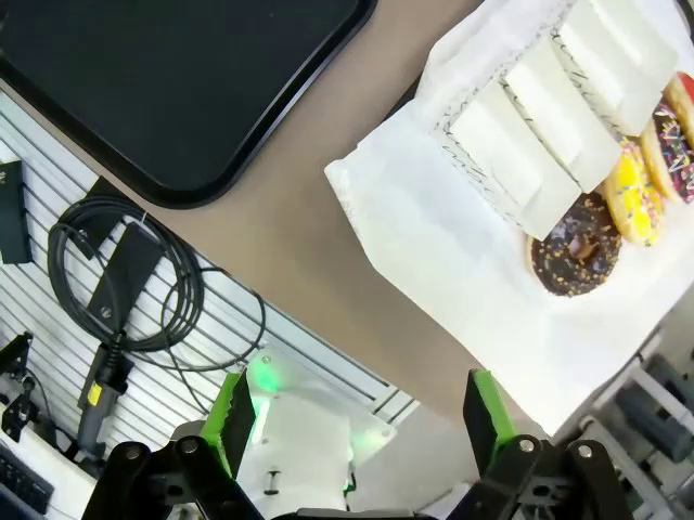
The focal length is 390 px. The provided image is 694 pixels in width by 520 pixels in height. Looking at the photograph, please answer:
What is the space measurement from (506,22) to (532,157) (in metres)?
0.103

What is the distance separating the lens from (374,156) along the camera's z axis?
0.264m

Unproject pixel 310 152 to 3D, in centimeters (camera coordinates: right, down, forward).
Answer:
(-3.2, -8.9, 29.3)

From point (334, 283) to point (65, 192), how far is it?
0.402 metres

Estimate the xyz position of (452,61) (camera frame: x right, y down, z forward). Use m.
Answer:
(0.068, -0.140, 0.235)

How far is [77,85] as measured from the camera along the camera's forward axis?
0.251m

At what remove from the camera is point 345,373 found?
53.2 centimetres

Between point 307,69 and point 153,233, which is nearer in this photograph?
point 307,69

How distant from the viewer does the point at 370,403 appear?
1.810 ft

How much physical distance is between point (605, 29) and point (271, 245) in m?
0.335

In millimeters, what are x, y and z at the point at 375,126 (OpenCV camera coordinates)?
(18, -108, 287)

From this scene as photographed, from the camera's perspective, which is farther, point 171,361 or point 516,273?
point 171,361

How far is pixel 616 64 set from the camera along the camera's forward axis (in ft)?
0.766

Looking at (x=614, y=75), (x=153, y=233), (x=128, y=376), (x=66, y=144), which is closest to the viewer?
(x=614, y=75)

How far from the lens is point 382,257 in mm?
283

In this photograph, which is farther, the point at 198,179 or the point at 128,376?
the point at 128,376

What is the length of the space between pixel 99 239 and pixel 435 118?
42.7 centimetres

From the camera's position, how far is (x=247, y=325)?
50.4 centimetres

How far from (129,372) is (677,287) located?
0.726 m

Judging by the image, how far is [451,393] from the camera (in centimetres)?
37.2

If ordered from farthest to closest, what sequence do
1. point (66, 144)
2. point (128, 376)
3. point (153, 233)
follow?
1. point (128, 376)
2. point (153, 233)
3. point (66, 144)

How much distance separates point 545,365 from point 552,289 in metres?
0.083

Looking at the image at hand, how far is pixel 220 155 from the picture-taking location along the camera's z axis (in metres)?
0.284
